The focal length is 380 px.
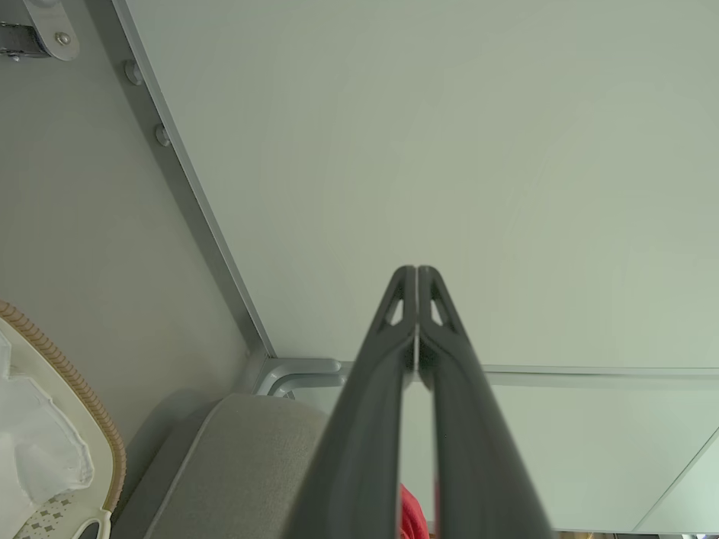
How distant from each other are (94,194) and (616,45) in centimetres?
75.1

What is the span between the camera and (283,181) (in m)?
0.65

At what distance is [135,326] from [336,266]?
1.159 ft

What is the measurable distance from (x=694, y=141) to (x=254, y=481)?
80.2cm

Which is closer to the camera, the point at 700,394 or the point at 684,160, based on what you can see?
the point at 684,160

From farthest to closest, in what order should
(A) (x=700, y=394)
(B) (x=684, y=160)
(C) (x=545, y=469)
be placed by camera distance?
(C) (x=545, y=469)
(A) (x=700, y=394)
(B) (x=684, y=160)

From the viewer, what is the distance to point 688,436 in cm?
88.5

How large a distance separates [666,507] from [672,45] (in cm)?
152.4

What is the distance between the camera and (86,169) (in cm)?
56.7

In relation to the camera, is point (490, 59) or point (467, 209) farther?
point (467, 209)

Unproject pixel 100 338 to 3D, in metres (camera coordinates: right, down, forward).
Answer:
(-0.384, 0.102, 0.595)

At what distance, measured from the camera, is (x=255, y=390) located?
3.095ft

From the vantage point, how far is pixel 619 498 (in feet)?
3.80

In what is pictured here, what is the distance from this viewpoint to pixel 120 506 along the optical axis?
60.5 cm

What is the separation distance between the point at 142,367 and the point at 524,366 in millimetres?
777

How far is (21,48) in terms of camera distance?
425mm

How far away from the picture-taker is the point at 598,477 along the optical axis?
42.93 inches

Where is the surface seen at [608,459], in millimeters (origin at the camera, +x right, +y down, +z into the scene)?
(736, 567, 1015)

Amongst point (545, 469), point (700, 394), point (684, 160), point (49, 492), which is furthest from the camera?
point (545, 469)

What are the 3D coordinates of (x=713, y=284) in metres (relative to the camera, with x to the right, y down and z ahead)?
(0.652, 0.030, 0.597)

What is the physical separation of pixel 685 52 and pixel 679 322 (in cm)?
52.8

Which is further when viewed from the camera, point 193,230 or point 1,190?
point 193,230

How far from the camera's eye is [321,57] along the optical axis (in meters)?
0.51
